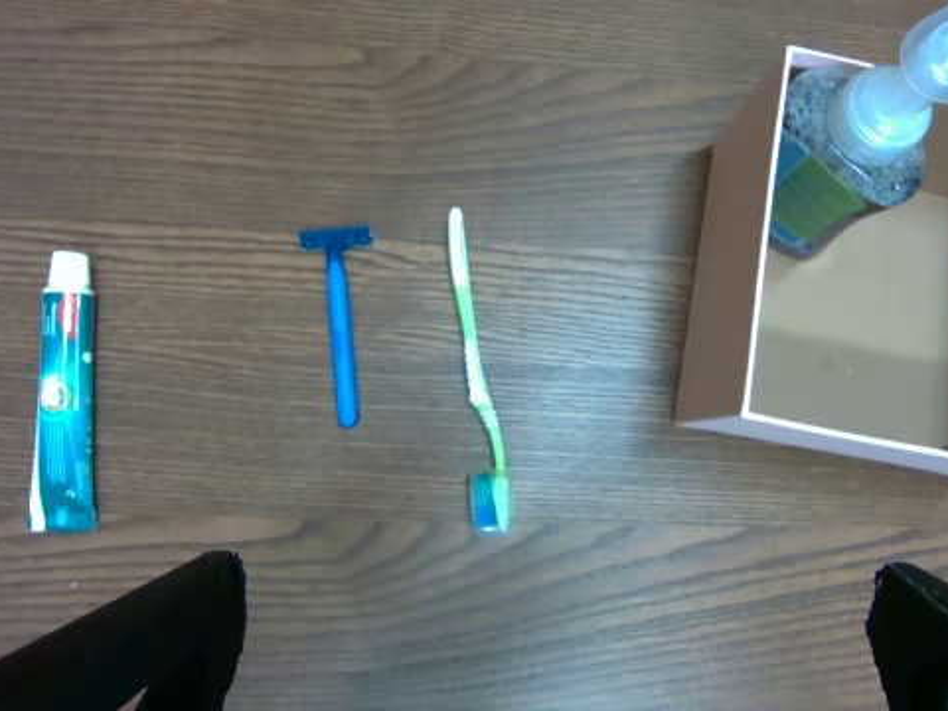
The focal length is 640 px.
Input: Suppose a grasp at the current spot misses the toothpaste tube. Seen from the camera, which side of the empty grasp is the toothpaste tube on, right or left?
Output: left
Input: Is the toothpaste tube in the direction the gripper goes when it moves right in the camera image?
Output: no
